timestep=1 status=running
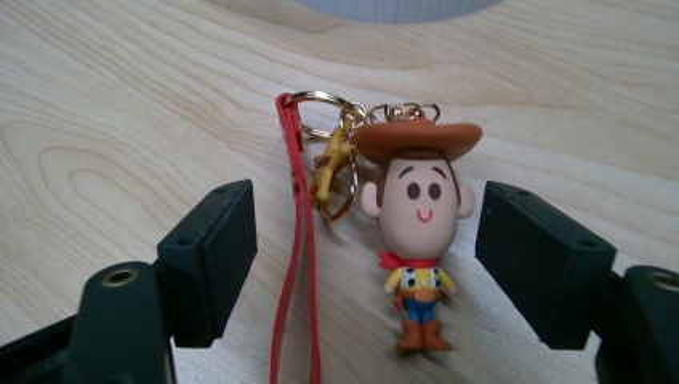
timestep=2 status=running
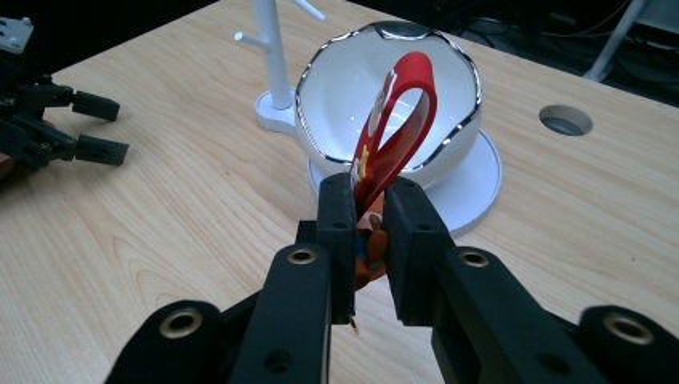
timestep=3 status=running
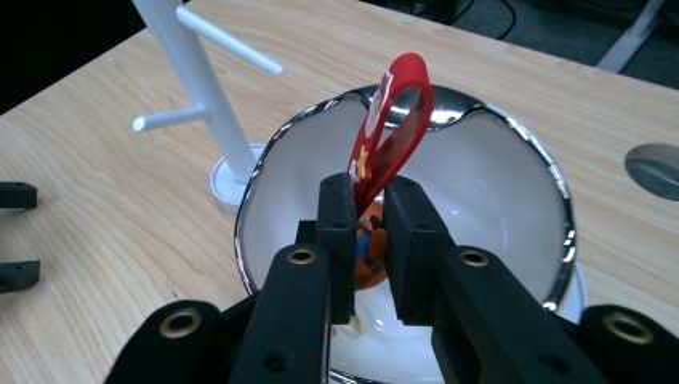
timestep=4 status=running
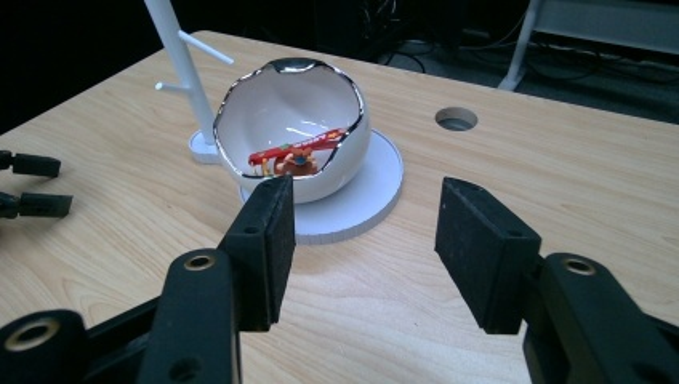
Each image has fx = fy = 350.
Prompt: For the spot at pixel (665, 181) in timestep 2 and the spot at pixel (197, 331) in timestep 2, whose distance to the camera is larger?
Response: spot at pixel (665, 181) in timestep 2

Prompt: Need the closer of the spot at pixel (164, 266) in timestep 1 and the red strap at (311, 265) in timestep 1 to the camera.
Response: spot at pixel (164, 266) in timestep 1

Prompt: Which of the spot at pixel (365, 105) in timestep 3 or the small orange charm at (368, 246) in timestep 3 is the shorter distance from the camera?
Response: small orange charm at (368, 246) in timestep 3

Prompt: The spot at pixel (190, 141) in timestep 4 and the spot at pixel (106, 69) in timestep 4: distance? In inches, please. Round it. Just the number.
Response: 25

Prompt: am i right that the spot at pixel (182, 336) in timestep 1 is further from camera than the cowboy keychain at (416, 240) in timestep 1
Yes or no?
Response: No

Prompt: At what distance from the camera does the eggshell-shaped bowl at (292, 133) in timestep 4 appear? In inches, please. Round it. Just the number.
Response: 14

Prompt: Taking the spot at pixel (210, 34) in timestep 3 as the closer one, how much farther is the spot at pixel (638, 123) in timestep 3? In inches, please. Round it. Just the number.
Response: 4

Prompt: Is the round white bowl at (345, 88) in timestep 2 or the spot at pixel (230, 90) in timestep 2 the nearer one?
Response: round white bowl at (345, 88) in timestep 2

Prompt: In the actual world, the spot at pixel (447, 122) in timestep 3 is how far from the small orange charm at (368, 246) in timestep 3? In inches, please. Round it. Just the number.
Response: 2

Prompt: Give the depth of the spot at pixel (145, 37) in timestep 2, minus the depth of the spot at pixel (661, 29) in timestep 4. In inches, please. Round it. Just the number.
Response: -29

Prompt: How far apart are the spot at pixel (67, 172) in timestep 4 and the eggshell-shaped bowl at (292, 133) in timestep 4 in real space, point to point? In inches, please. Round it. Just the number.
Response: 11

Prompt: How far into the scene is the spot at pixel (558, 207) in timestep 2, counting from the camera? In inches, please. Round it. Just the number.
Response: 11

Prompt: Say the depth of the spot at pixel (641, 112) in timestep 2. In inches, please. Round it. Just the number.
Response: 14

